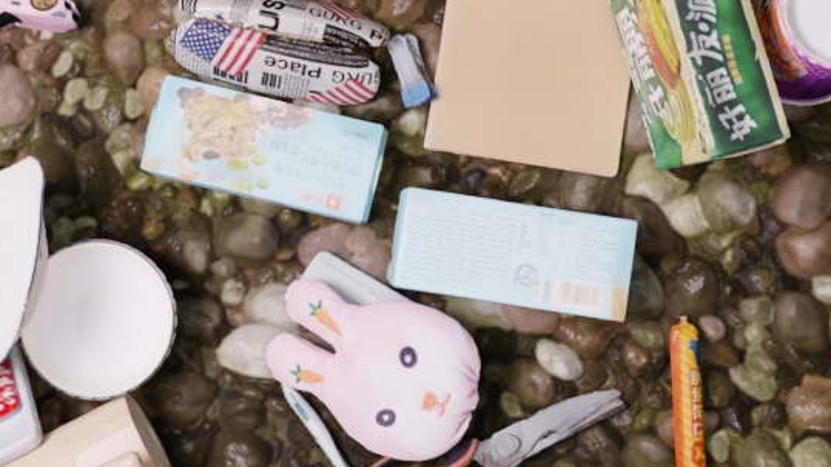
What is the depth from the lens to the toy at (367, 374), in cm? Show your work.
Edge pixels: (274, 337), (477, 406)
True size parallel to the image plane ≈ 15.6 cm
Size in the image = √((477 - 274)² + (406 - 337)²) = 214 px
Focal length ≈ 1410 px
Distance = focal length × true size / size in the image = 1410 × 15.6 / 214 = 102.8 cm
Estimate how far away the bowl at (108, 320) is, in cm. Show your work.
Edge pixels: (98, 239), (98, 401)
True size parallel to the image plane ≈ 12.1 cm
Size in the image = 401 - 239 = 162 px
Distance = focal length × true size / size in the image = 1410 × 12.1 / 162 = 105.3 cm
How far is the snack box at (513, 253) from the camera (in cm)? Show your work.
Edge pixels: (392, 236), (631, 272)
True size parallel to the image plane ≈ 17.9 cm
Size in the image = √((631 - 392)² + (272 - 236)²) = 242 px
Distance = focal length × true size / size in the image = 1410 × 17.9 / 242 = 104.3 cm
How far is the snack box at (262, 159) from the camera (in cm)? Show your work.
Edge pixels: (149, 120), (380, 174)
True size parallel to the image plane ≈ 17.9 cm
Size in the image = √((380 - 149)² + (174 - 120)²) = 237 px
Distance = focal length × true size / size in the image = 1410 × 17.9 / 237 = 106.5 cm
